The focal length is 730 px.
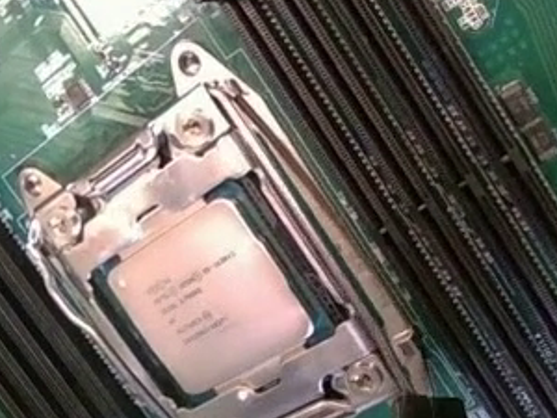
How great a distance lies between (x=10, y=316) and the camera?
0.685 ft

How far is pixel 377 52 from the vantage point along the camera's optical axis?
147mm

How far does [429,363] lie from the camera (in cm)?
16.9

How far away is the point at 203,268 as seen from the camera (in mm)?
175

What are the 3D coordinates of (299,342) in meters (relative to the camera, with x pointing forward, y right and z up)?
(0.172, 0.005, -0.031)

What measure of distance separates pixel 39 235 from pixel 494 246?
115 mm

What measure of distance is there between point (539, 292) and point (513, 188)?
23 millimetres

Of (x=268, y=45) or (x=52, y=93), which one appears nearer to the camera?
(x=268, y=45)

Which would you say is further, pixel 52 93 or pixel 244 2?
pixel 52 93

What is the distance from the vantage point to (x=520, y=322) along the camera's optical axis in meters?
0.156

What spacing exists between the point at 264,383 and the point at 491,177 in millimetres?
75

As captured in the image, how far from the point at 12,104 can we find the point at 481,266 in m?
0.122

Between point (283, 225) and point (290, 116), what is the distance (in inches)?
0.97

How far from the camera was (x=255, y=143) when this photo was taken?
164 mm

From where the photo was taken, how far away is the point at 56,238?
0.630ft

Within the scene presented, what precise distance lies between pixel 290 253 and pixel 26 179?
0.075 m

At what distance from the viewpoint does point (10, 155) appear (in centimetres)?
19.6

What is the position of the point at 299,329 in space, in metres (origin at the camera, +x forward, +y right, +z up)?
(0.171, 0.005, -0.028)

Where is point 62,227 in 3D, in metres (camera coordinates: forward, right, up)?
(0.189, -0.053, -0.005)

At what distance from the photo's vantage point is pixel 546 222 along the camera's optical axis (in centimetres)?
14.5
